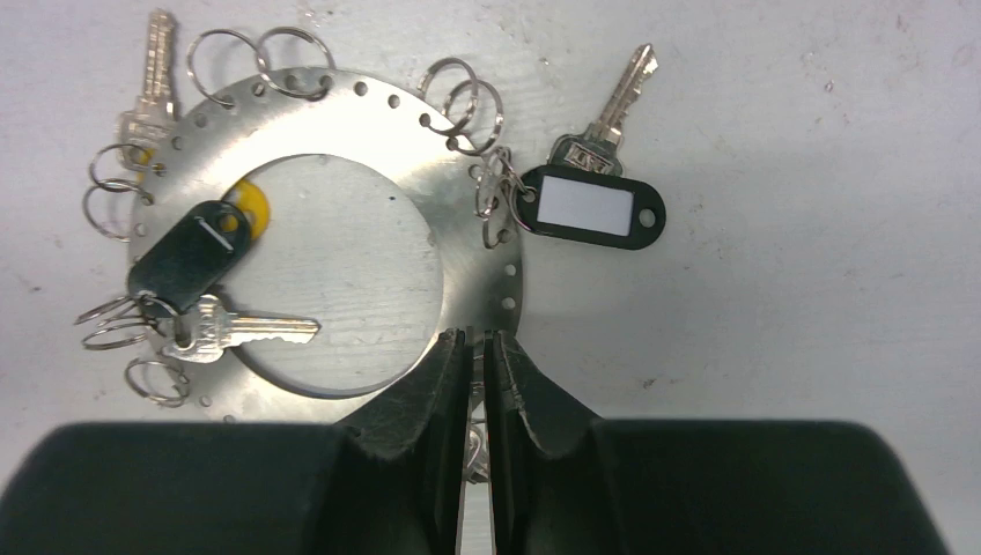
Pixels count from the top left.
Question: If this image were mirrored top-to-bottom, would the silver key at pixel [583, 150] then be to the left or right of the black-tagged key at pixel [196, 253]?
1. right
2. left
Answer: 1

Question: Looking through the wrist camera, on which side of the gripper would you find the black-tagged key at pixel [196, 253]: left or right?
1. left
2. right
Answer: 1

